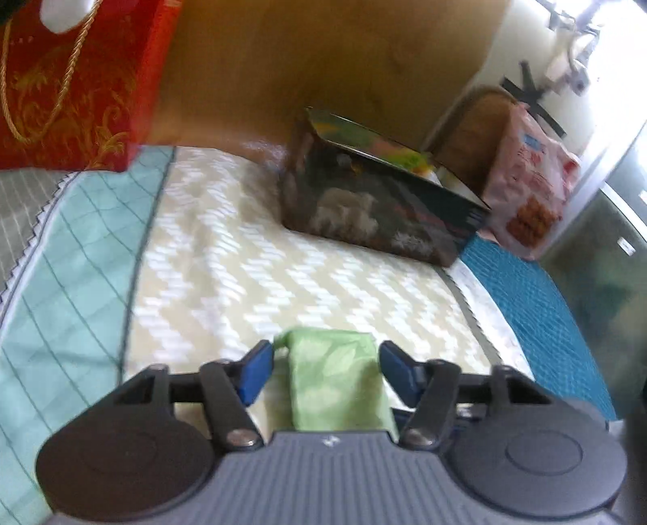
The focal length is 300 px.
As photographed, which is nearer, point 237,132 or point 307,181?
point 307,181

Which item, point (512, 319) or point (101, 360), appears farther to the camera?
point (512, 319)

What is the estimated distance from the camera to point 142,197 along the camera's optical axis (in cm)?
18.8

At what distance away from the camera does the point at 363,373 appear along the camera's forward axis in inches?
5.38

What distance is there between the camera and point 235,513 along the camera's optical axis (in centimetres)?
3.7

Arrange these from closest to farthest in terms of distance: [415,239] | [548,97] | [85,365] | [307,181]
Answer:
[85,365] < [307,181] < [415,239] < [548,97]

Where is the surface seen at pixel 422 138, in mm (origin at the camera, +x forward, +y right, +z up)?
(378, 129, 193)

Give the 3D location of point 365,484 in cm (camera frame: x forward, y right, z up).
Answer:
(4.6, 0.7, -3.9)

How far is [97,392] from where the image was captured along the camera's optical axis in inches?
3.74

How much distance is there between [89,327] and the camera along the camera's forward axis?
11.1 cm

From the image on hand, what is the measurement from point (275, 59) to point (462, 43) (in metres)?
0.227

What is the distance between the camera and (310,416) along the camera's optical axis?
0.383ft

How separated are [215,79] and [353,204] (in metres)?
0.211

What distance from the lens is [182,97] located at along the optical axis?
25.7 cm

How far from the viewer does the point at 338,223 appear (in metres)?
0.245

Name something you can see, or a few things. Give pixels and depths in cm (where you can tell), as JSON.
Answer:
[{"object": "red gift bag", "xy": [77, 81]}, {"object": "pink snack bag", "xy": [529, 190], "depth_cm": 36.8}]

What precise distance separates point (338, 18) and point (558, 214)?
444 millimetres

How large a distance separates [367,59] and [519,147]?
0.828ft
